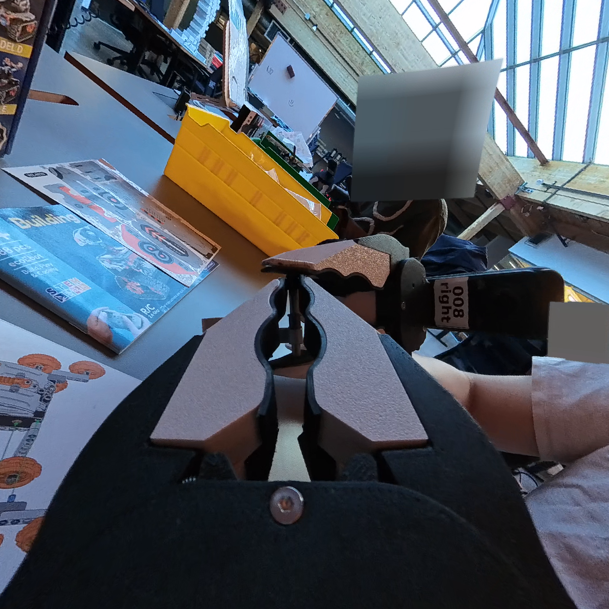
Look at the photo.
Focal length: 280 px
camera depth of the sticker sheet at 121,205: 29 cm
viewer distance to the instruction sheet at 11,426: 12 cm
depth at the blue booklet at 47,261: 18 cm
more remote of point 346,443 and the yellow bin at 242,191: The yellow bin at 242,191
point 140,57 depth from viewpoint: 332 cm
